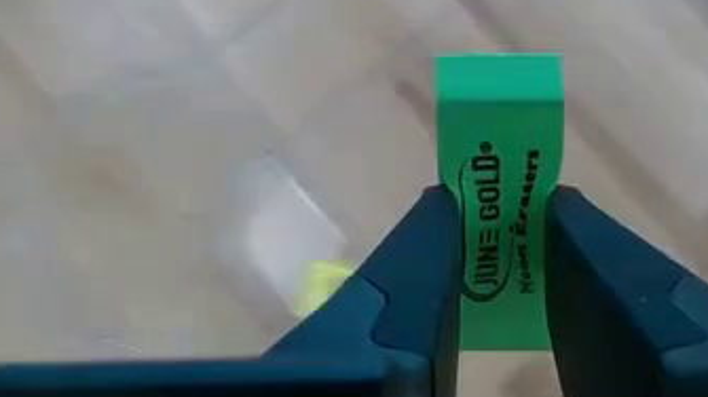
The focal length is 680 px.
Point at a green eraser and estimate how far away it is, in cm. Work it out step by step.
Pixel: (497, 195)
Endpoints: (498, 53), (498, 349)
Apparent size = 349 - 53 = 296 px
True size ~ 4.7 cm
Depth = focal length * true size / apparent size = 680 * 4.7 / 296 = 10.8 cm
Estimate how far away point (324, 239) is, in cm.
25.4
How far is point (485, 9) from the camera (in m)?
0.28
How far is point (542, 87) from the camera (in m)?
0.10
